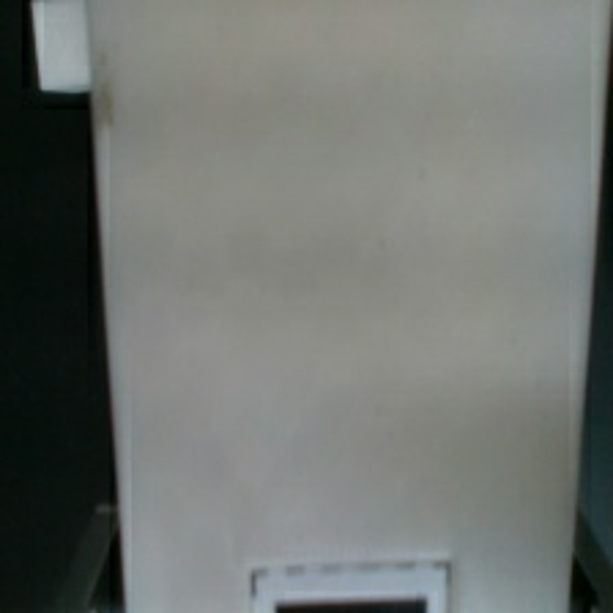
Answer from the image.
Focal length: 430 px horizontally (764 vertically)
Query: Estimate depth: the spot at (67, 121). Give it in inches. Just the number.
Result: 8.5
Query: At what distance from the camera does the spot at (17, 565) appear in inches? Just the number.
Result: 9.8
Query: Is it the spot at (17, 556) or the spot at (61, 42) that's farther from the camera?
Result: spot at (17, 556)
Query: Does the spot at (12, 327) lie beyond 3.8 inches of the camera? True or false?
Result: True
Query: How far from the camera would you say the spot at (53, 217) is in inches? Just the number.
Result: 8.8
